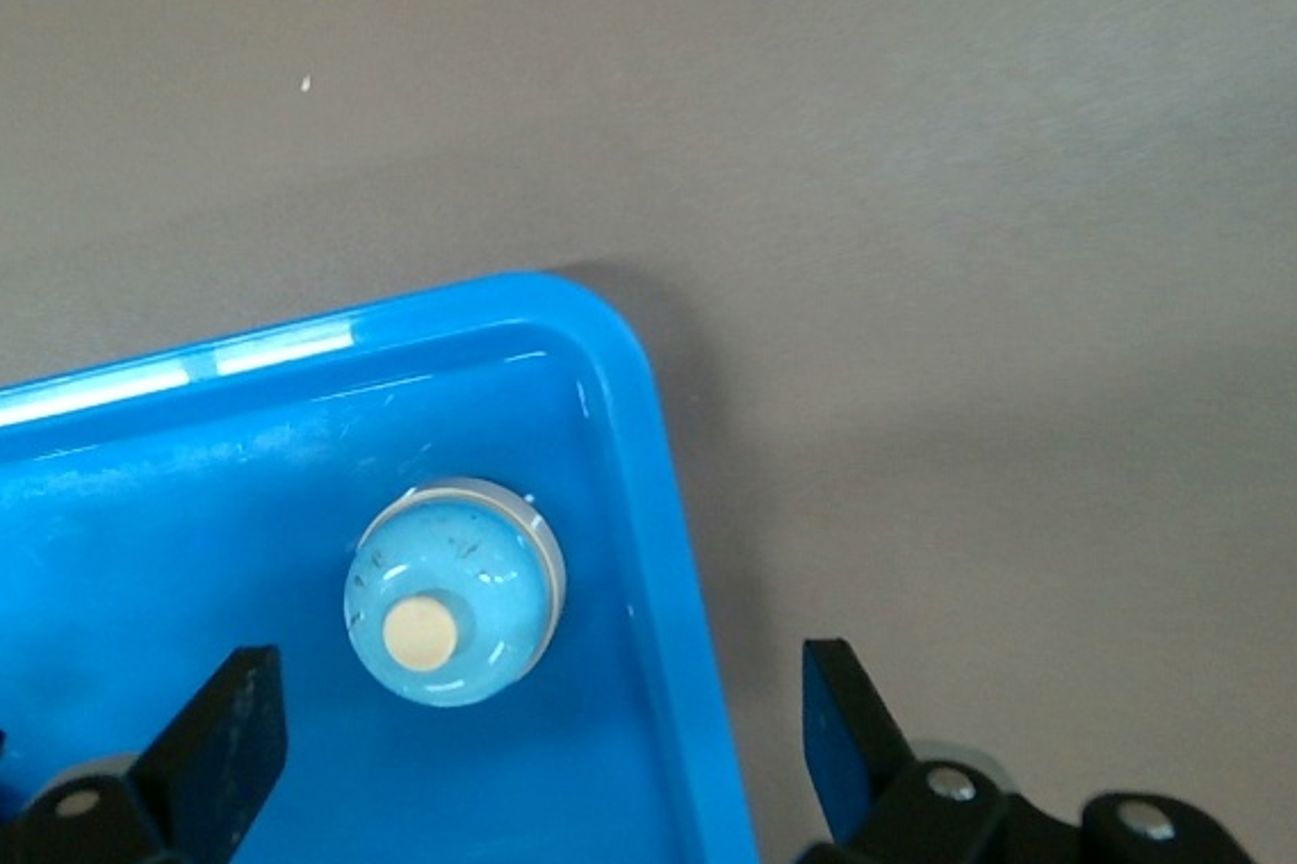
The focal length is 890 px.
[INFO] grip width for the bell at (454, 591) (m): 0.062
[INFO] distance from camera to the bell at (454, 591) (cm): 23.7
